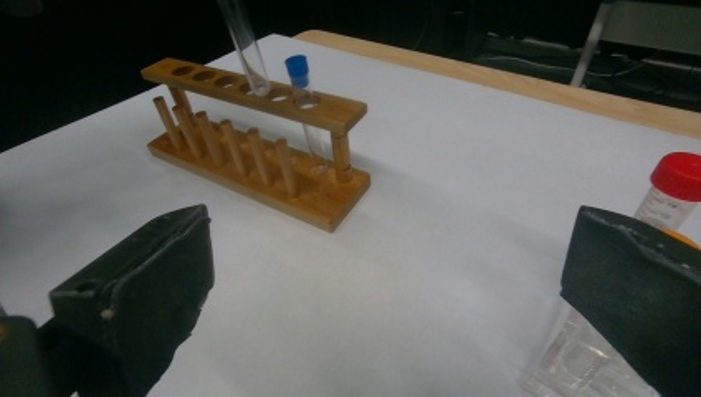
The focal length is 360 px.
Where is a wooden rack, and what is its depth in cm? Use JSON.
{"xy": [263, 169], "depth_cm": 30.8}
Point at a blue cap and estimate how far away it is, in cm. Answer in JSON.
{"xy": [295, 62], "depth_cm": 26.1}
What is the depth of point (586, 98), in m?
0.46
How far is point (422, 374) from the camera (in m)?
0.21
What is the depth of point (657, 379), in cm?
6.5
